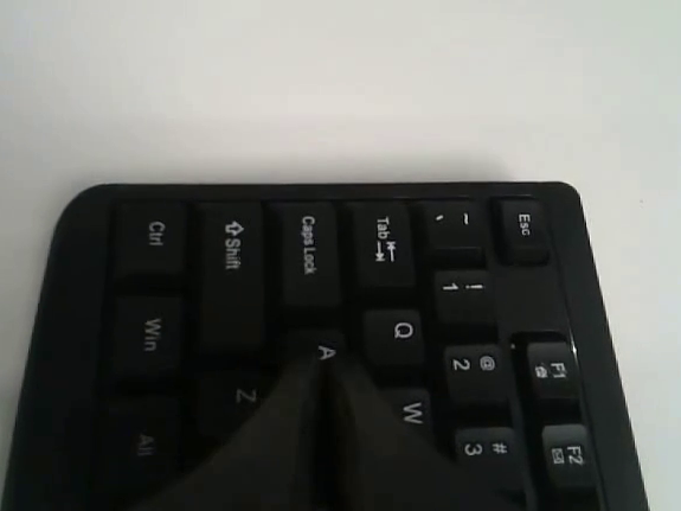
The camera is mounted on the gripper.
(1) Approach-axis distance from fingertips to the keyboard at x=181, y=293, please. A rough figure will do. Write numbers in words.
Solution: one inch
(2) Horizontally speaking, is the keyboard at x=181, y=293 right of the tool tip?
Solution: no
